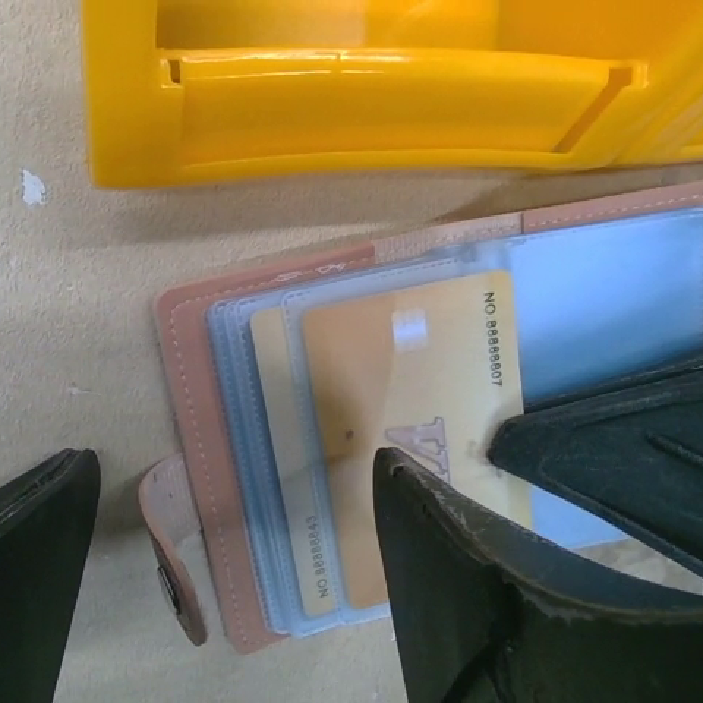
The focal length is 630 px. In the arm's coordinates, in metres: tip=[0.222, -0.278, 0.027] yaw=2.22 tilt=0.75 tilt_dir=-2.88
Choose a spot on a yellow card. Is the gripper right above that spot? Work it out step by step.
Yellow card: pixel (413, 355)
Spot straight below the gripper: (216, 447)
Gap right in the image ~ 0.049 m
Gap up in the image ~ 0.023 m
Image right, in the arm's axes = (cos(yaw), sin(yaw)) = (cos(2.22), sin(2.22)) = (-0.605, 0.797)
Image up, in the arm's axes = (-sin(yaw), cos(yaw)) = (-0.797, -0.605)
Move = gap right * image right + gap up * image up = 0.049 * (-0.605, 0.797) + 0.023 * (-0.797, -0.605) = (-0.048, 0.025) m
Target = tip + move = (0.222, -0.278) + (-0.048, 0.025) = (0.174, -0.253) m
Distance to move = sqrt((-0.048)**2 + 0.025**2) = 0.054 m
Lined up (within 0.02 m)? 0.054 >= 0.02, so no
